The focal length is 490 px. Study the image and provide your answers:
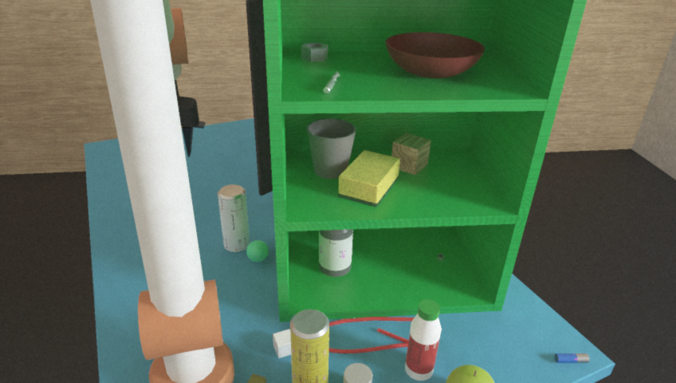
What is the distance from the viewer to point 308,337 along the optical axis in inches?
25.25

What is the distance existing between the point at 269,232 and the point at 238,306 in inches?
8.73

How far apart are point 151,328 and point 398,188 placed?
0.432 metres

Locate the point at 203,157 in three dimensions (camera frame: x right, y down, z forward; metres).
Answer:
(-0.368, -0.093, 1.342)

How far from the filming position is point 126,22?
0.482 metres

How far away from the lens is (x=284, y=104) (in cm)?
63.6

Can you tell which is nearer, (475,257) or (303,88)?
(303,88)

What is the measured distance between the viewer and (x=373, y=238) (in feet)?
3.348

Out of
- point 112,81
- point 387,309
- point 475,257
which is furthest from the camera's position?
point 475,257

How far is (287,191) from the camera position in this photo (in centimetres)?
80.8

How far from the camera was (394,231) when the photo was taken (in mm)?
1042

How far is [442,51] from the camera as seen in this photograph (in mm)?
792

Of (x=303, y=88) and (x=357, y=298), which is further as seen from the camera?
(x=357, y=298)

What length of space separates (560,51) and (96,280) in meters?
0.862

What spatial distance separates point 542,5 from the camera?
2.210 feet

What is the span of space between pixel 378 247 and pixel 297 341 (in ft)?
1.240

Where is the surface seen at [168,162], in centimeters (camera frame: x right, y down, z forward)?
(-19.0, -3.3, 55.0)

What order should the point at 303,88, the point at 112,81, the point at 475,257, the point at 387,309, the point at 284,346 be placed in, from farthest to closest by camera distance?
the point at 475,257
the point at 387,309
the point at 284,346
the point at 303,88
the point at 112,81

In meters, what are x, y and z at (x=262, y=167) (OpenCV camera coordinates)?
(-0.149, -0.048, 0.968)

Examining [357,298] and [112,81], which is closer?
[112,81]

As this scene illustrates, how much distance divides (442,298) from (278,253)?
1.032 feet

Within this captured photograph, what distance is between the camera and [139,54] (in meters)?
0.497

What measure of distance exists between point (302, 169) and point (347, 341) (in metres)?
0.304
